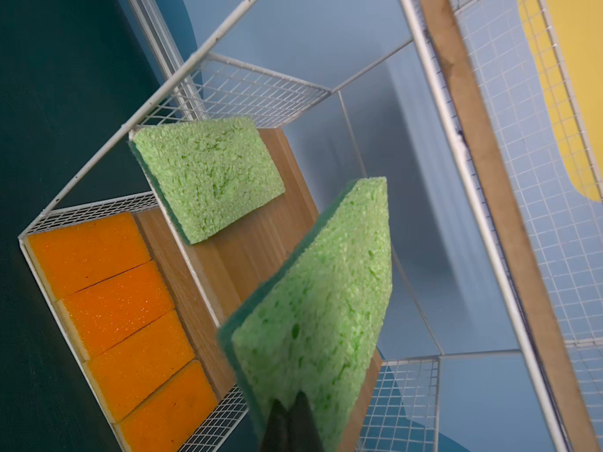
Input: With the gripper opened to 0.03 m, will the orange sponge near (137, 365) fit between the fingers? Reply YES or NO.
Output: NO
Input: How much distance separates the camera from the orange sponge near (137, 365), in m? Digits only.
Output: 0.349
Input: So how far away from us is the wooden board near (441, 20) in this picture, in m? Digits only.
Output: 0.104
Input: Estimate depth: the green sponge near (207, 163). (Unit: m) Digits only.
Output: 0.201
